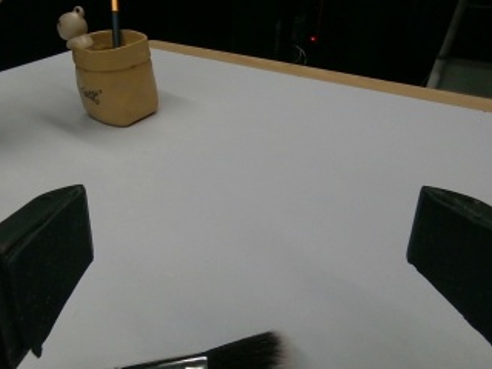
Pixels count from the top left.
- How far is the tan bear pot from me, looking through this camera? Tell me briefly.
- Looks like 30.9 cm.
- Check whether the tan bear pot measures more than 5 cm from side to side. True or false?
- True
